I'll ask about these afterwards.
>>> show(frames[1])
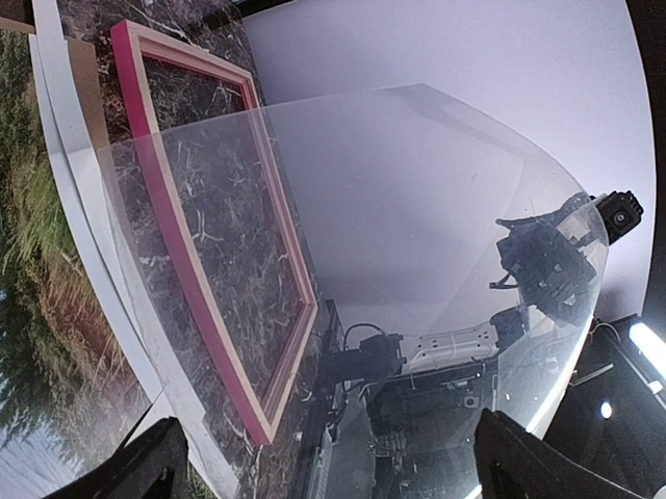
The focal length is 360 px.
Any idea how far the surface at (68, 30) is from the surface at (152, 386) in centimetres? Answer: Approx. 26.8 centimetres.
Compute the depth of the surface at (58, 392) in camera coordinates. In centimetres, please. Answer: Approx. 14.3 centimetres.
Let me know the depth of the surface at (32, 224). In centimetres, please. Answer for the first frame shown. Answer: Approx. 15.0 centimetres.
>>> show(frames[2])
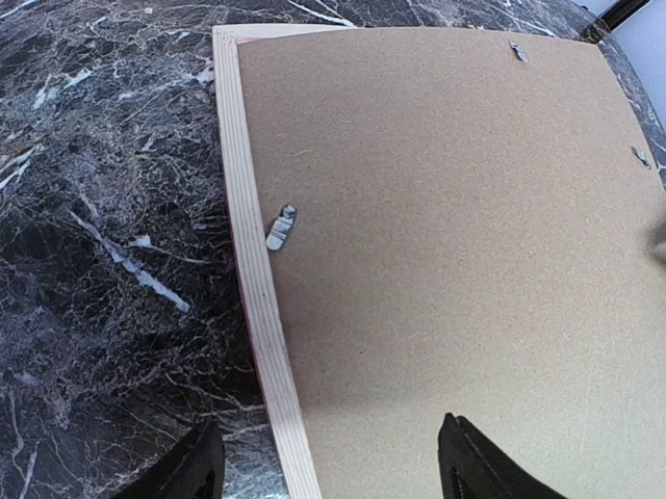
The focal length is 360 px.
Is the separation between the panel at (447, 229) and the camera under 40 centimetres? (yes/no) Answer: Yes.
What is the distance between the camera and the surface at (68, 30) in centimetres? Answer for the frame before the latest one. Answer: Approx. 18.0 centimetres.
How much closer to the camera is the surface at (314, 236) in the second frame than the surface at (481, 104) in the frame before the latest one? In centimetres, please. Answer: 51.3 centimetres.
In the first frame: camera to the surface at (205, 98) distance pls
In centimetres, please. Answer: Approx. 40.2 centimetres.
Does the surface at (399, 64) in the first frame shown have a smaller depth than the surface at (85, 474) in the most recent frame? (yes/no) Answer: No.
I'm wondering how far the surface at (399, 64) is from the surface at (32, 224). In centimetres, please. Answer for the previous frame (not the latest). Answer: Approx. 72.6 centimetres.
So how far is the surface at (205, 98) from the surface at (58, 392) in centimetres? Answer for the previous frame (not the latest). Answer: Approx. 37.1 centimetres.
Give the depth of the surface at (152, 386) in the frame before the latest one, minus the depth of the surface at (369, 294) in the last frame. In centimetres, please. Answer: 5.2 centimetres.
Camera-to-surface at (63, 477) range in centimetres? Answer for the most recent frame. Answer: Approx. 12.4 centimetres.
